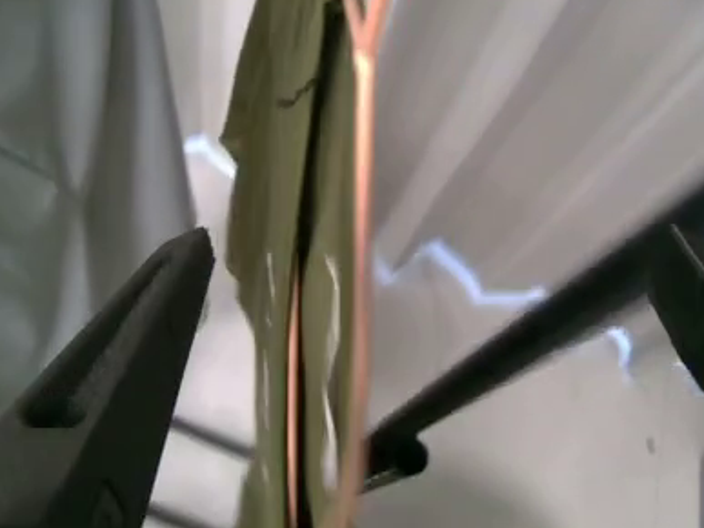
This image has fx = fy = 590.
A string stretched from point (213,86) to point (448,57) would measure 0.464 m.
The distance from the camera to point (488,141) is 0.930 m.
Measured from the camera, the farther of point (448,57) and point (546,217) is point (546,217).
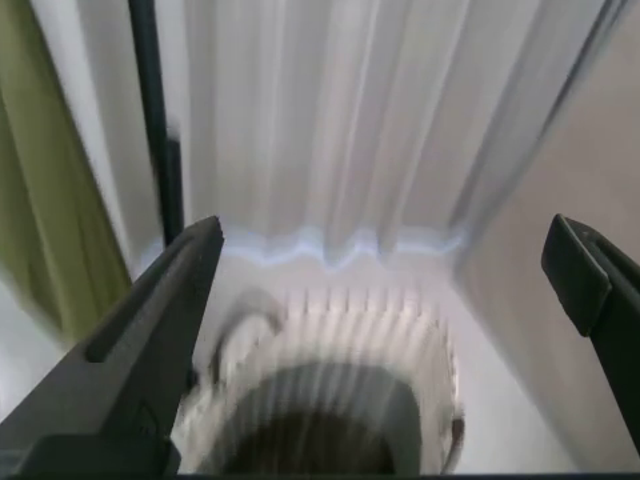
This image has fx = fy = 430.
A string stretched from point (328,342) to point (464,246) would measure 1.005 m.
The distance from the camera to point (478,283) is 1.365 m.
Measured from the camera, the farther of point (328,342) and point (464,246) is point (464,246).
